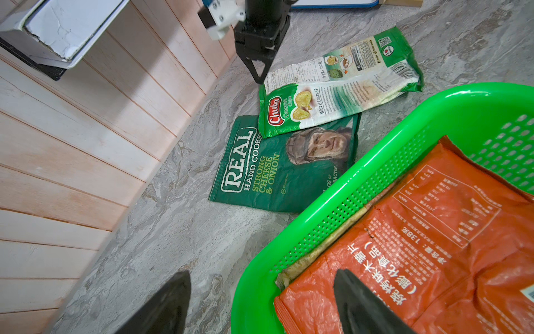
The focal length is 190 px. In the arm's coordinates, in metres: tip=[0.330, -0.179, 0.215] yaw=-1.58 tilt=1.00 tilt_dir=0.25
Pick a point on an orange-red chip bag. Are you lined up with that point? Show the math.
Orange-red chip bag: pixel (438, 249)
Where the gripper would land, going straight down: (309, 275)
Gap right in the picture ~ 0.134 m
Gap up in the picture ~ 0.022 m
Picture right, in the arm's axes = (cos(yaw), sin(yaw)) = (cos(-1.58), sin(-1.58)) = (-0.009, -1.000)
Picture up, in the arm's axes = (-sin(yaw), cos(yaw)) = (1.000, -0.009)
Move = gap right * picture right + gap up * picture up = 0.134 * (-0.009, -1.000) + 0.022 * (1.000, -0.009) = (0.021, -0.134) m
New position = tip + move = (0.330, -0.179) + (0.021, -0.134) = (0.351, -0.313) m
Distance to move = sqrt(0.021**2 + (-0.134)**2) = 0.136 m
Lined up (within 0.02 m)? 0.136 >= 0.02, so no
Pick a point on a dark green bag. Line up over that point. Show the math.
Dark green bag: pixel (275, 173)
Where the gripper would land, going straight down: (309, 275)
Gap right in the picture ~ -0.049 m
Gap up in the picture ~ 0.153 m
Picture right, in the arm's axes = (cos(yaw), sin(yaw)) = (cos(-1.58), sin(-1.58)) = (-0.009, -1.000)
Picture up, in the arm's axes = (-sin(yaw), cos(yaw)) = (1.000, -0.009)
Move = gap right * picture right + gap up * picture up = -0.049 * (-0.009, -1.000) + 0.153 * (1.000, -0.009) = (0.153, 0.048) m
New position = tip + move = (0.330, -0.179) + (0.153, 0.048) = (0.483, -0.131) m
Distance to move = sqrt(0.153**2 + 0.048**2) = 0.160 m
Already lined up (within 0.02 m)? 0.160 >= 0.02, so no
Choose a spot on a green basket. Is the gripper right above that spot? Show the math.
Green basket: pixel (482, 114)
Where the gripper would land, going straight down: (309, 275)
Gap right in the picture ~ 0.205 m
Gap up in the picture ~ 0.144 m
Picture right, in the arm's axes = (cos(yaw), sin(yaw)) = (cos(-1.58), sin(-1.58)) = (-0.009, -1.000)
Picture up, in the arm's axes = (-sin(yaw), cos(yaw)) = (1.000, -0.009)
Move = gap right * picture right + gap up * picture up = 0.205 * (-0.009, -1.000) + 0.144 * (1.000, -0.009) = (0.142, -0.206) m
New position = tip + move = (0.330, -0.179) + (0.142, -0.206) = (0.472, -0.385) m
Distance to move = sqrt(0.142**2 + (-0.206)**2) = 0.250 m
Lined up (within 0.02 m)? 0.250 >= 0.02, so no
